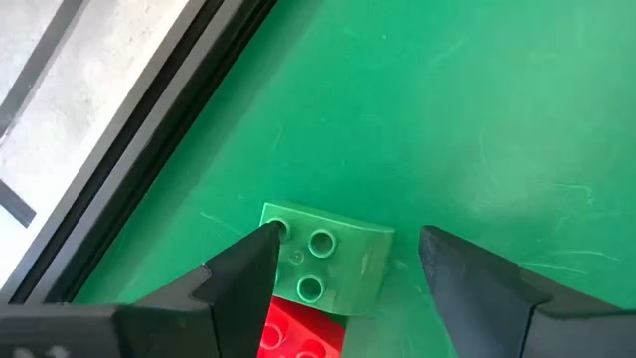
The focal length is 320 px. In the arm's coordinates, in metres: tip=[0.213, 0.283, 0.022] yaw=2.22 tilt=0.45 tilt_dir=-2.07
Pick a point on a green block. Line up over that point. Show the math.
Green block: at (323, 261)
Spot straight below the gripper: (350, 238)
Error right in the picture ≈ -0.009 m
Error up in the picture ≈ -0.007 m
Picture right, in the arm's axes = (cos(yaw), sin(yaw)) = (cos(2.22), sin(2.22)) = (-0.605, 0.797)
Picture up, in the arm's axes = (-sin(yaw), cos(yaw)) = (-0.797, -0.605)
Move = error right × picture right + error up × picture up = -0.009 × (-0.605, 0.797) + (-0.007) × (-0.797, -0.605) = (0.011, -0.003) m
Goal = tip + move = (0.213, 0.283) + (0.011, -0.003) = (0.224, 0.280) m
Distance to move = √(0.011² + (-0.003)²) = 0.011 m
Lined up already (within 0.02 m)? 0.011 < 0.02, so yes
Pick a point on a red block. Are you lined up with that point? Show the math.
Red block: at (297, 336)
Spot straight below the gripper: (350, 238)
Error right in the picture ≈ -0.018 m
Error up in the picture ≈ -0.034 m
Picture right, in the arm's axes = (cos(yaw), sin(yaw)) = (cos(2.22), sin(2.22)) = (-0.605, 0.797)
Picture up, in the arm's axes = (-sin(yaw), cos(yaw)) = (-0.797, -0.605)
Move = error right × picture right + error up × picture up = -0.018 × (-0.605, 0.797) + (-0.034) × (-0.797, -0.605) = (0.038, 0.006) m
Goal = tip + move = (0.213, 0.283) + (0.038, 0.006) = (0.251, 0.289) m
Distance to move = √(0.038² + 0.006²) = 0.038 m
Lined up (within 0.02 m)? 0.038 ≥ 0.02, so no
